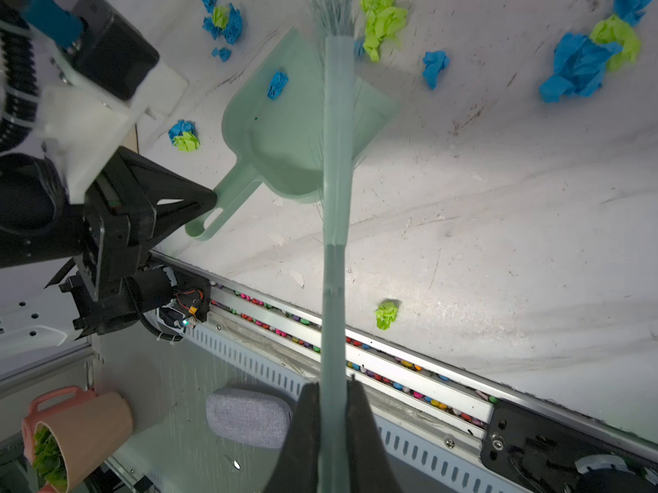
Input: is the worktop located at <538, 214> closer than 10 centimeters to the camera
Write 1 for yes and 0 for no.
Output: 0
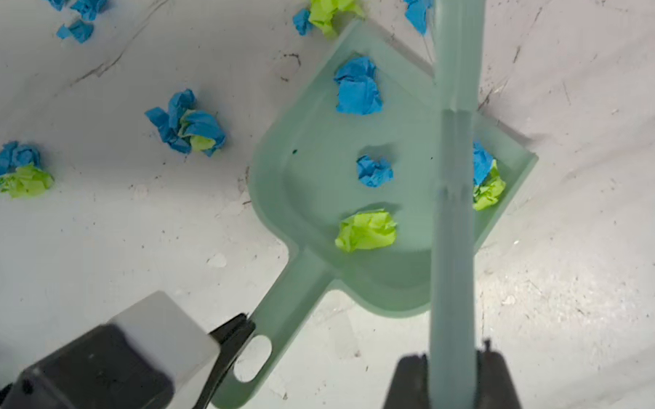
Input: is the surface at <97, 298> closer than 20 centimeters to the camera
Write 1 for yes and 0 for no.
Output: 0
